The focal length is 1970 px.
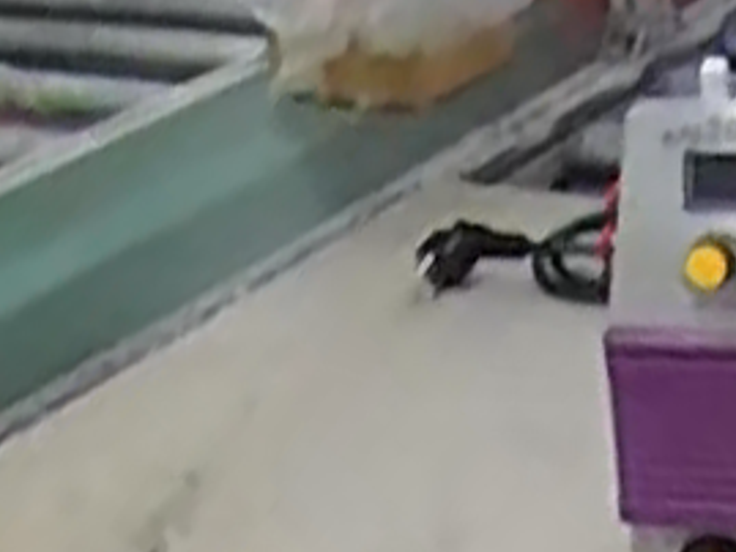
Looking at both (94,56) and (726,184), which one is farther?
(94,56)

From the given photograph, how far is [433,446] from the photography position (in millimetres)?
1021

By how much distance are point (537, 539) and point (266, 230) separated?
0.609m

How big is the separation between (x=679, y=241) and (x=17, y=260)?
0.700 meters

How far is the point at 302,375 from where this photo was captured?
1093 mm

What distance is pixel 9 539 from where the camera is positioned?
38.34 inches

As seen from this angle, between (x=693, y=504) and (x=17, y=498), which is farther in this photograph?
(x=17, y=498)

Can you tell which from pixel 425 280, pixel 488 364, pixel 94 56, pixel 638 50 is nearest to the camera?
pixel 488 364

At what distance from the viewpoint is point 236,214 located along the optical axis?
1.474 m

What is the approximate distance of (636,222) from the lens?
79.9 cm

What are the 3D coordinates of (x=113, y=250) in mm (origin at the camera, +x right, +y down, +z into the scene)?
(-178, -18, 1418)

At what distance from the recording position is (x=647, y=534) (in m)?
0.835

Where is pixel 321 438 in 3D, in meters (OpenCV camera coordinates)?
(-0.024, 0.085, 1.036)

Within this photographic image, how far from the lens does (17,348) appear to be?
53.73 inches

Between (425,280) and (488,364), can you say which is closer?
(488,364)

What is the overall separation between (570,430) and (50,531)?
0.261 metres

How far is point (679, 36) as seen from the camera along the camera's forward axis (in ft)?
5.322

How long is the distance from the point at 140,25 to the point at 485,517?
4.153ft

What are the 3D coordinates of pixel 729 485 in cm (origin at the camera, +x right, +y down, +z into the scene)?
(14.9, 8.7, 80.4)

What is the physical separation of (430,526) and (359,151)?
58.8cm

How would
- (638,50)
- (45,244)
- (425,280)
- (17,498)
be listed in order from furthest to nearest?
(638,50) > (45,244) > (425,280) > (17,498)

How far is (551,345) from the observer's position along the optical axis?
3.661ft

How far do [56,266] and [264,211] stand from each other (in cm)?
17.4
